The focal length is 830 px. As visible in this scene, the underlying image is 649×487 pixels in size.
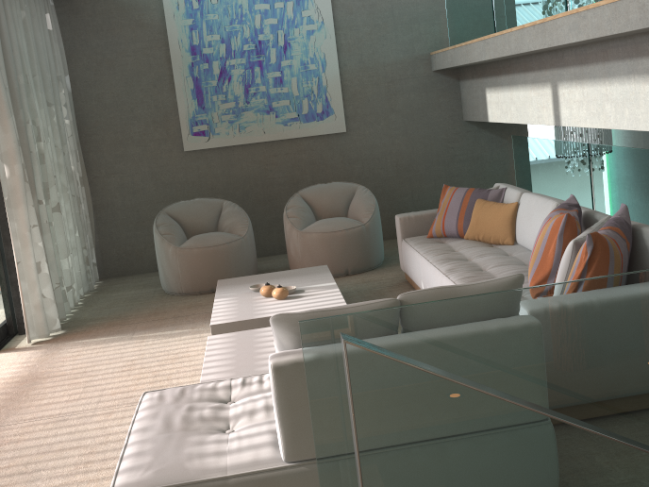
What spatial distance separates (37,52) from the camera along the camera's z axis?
25.0ft

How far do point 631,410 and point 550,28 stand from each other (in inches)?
134

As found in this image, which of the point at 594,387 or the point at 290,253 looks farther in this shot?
the point at 290,253

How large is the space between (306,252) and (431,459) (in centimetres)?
512

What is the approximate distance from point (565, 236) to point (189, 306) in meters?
3.75

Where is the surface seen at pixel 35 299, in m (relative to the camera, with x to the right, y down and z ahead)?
(-2.23, 0.43, 6.61)

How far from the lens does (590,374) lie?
8.33 feet

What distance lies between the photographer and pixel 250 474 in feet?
9.60

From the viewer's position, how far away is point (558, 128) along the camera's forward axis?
8.69 m

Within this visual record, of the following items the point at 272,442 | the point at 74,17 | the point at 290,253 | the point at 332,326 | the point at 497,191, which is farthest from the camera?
the point at 74,17

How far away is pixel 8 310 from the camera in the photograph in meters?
6.92

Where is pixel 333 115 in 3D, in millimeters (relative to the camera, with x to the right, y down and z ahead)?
(97, -1367, 8864)

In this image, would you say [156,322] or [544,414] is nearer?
[544,414]

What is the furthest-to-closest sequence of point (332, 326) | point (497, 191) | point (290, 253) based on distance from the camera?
point (290, 253)
point (497, 191)
point (332, 326)

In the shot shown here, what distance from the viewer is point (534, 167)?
844 cm

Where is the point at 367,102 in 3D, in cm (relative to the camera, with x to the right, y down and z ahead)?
(46, -152, 890)

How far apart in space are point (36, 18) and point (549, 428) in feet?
21.5

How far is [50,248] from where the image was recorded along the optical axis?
702cm

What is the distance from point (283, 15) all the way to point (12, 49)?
9.65 ft

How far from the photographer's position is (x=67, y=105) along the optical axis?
27.8ft

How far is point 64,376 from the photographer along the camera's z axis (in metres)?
5.64

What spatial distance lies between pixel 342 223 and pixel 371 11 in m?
2.57

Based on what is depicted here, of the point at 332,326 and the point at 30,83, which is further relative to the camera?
the point at 30,83
